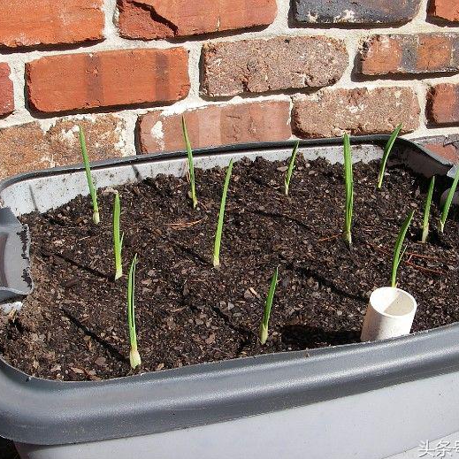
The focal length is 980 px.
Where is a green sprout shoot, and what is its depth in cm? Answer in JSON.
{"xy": [132, 317], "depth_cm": 87.0}
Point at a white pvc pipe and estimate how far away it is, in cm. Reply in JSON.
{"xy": [388, 314], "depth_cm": 89.2}
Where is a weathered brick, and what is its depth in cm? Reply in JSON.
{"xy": [35, 147], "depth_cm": 124.4}
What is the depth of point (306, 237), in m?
1.123
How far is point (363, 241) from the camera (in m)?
1.119
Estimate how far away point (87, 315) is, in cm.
96.2
